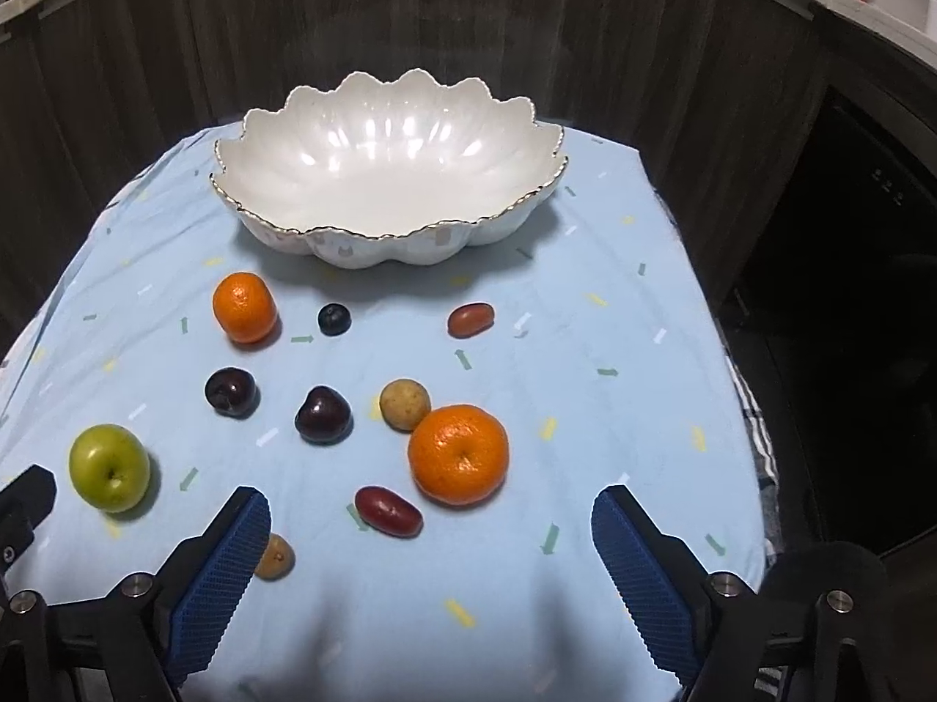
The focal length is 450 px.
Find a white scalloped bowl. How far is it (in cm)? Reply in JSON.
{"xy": [388, 184], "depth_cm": 37.9}
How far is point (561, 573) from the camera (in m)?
0.193
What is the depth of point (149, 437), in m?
0.232
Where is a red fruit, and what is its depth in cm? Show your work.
Location: (389, 510)
Endpoints: (356, 493), (419, 533)
Size in the image = √((419 − 356)² + (533 − 493)²) = 75 px
Physical size ≈ 3.5 cm
Distance = focal length × physical size ÷ size in the image = 450 × 3.5 ÷ 75 = 21.0 cm
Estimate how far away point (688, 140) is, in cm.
57.7
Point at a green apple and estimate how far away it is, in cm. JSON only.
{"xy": [109, 467], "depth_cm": 18.3}
